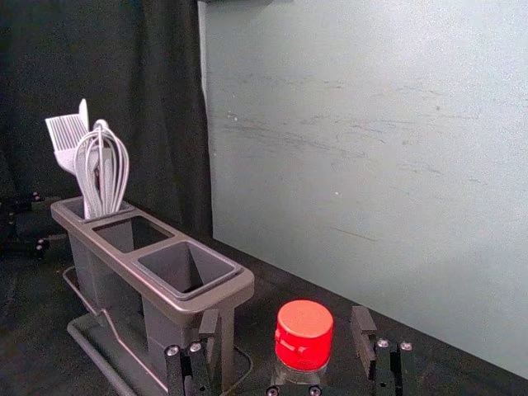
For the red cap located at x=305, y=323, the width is 1.1 inches.
